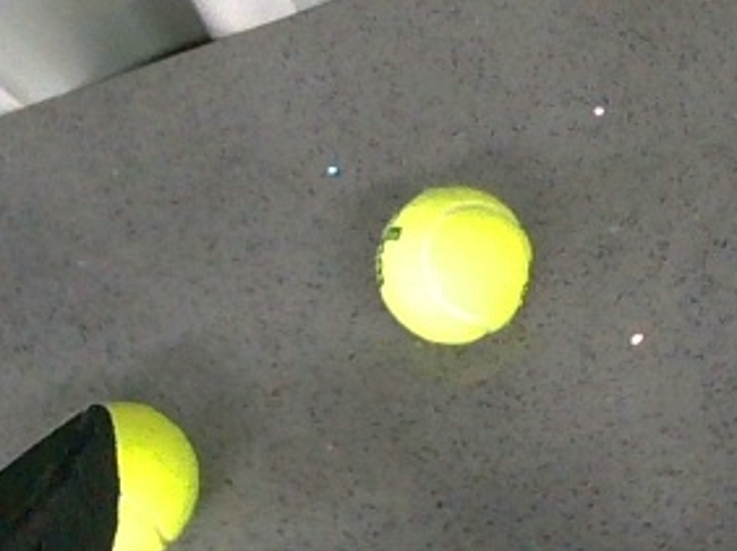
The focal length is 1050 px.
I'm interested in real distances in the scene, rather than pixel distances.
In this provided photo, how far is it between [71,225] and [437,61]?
0.658 feet

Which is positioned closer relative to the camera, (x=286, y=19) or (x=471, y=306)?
(x=471, y=306)

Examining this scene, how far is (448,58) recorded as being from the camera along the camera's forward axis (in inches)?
20.96

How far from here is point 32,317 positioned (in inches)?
19.97

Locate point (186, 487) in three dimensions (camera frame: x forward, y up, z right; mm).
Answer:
(426, -84, -72)

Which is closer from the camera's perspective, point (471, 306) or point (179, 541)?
point (471, 306)

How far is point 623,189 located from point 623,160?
1.5 cm

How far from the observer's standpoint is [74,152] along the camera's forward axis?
54.0 centimetres

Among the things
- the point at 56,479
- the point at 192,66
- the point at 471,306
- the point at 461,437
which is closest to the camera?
the point at 56,479

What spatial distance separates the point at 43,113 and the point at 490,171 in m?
0.235

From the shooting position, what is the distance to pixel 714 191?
48.4 cm

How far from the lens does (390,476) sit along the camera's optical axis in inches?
17.91

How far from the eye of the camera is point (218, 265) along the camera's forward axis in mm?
504

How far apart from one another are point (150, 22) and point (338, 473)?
0.253m

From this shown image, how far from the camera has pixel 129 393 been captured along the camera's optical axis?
0.486m

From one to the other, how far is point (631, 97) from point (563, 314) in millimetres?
121

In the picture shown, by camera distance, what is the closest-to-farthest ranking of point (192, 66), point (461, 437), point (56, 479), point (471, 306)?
point (56, 479) < point (471, 306) < point (461, 437) < point (192, 66)

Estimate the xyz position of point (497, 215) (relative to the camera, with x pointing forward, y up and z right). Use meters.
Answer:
(0.433, 0.025, 0.054)

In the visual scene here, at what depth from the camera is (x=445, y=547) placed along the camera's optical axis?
44.1 cm

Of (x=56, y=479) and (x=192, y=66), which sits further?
(x=192, y=66)

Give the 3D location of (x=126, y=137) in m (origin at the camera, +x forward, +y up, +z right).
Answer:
(0.539, 0.071, -0.122)

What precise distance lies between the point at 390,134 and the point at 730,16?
185 millimetres

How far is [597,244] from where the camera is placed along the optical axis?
482 millimetres
